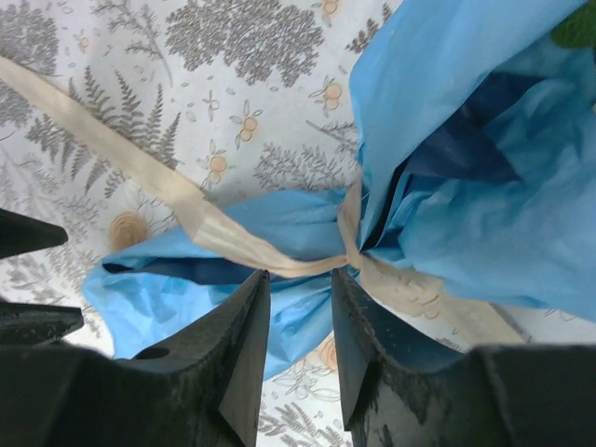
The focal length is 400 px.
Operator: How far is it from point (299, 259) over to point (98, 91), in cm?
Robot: ~23.1 centimetres
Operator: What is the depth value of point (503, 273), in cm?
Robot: It's about 14.4 centimetres away.
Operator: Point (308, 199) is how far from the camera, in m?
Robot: Looks like 0.233 metres.
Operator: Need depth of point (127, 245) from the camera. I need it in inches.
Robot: About 12.6 inches.
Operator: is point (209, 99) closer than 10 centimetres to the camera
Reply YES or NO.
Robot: NO
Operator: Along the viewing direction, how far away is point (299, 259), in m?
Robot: Maybe 0.203 metres.
